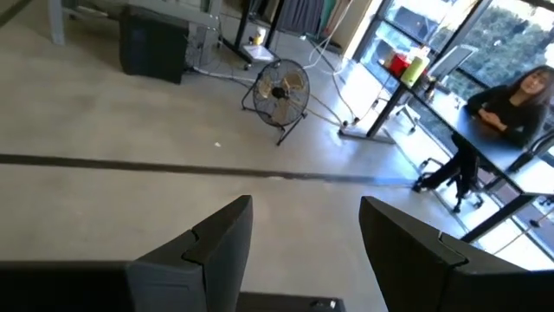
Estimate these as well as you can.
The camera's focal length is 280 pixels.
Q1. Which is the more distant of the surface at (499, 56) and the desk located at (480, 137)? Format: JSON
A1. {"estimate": "surface at (499, 56)"}

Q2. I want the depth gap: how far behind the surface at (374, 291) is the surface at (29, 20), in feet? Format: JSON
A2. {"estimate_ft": 2.5}

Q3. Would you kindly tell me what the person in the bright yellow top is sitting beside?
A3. A table, but their top is black, not yellow.

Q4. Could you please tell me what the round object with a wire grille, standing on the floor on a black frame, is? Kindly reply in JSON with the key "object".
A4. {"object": "fan"}

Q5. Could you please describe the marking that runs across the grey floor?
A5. A long dark stripe

